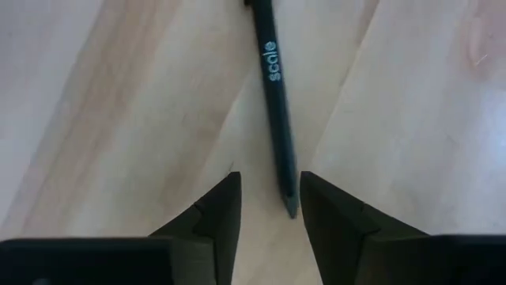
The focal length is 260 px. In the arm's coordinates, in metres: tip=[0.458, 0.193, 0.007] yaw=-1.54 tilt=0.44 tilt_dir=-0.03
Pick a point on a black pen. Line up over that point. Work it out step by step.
Black pen: pixel (285, 161)
Spot straight below the gripper: (273, 182)
Gap right in the image ≈ 0.005 m
Gap up in the image ≈ 0.010 m
Image right, in the arm's axes = (cos(yaw), sin(yaw)) = (cos(-1.54), sin(-1.54)) = (0.031, -1.000)
Image up, in the arm's axes = (-sin(yaw), cos(yaw)) = (1.000, 0.031)
Move = gap right · image right + gap up · image up = 0.005 · (0.031, -1.000) + 0.010 · (1.000, 0.031) = (0.010, -0.005) m
Goal = tip + move = (0.458, 0.193) + (0.010, -0.005) = (0.468, 0.188) m
Distance to move = √(0.010² + (-0.005)²) = 0.011 m
Lined up before moving (within 0.02 m)? 0.011 < 0.02, so yes
